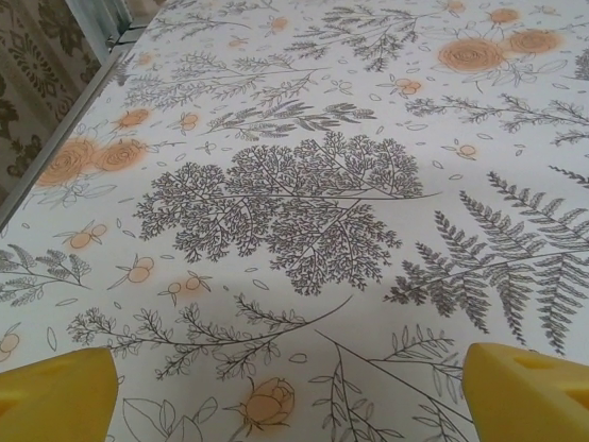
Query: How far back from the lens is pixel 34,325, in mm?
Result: Roughly 195 millimetres.
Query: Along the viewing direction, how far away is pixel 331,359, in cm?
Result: Close to 16.6 centimetres.
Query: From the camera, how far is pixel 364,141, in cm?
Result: Depth: 24.0 centimetres.
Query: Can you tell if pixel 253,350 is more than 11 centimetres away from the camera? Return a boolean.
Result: true
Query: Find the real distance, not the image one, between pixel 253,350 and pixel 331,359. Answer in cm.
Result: About 3.2 centimetres apart.
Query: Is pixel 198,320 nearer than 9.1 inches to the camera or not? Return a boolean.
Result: true
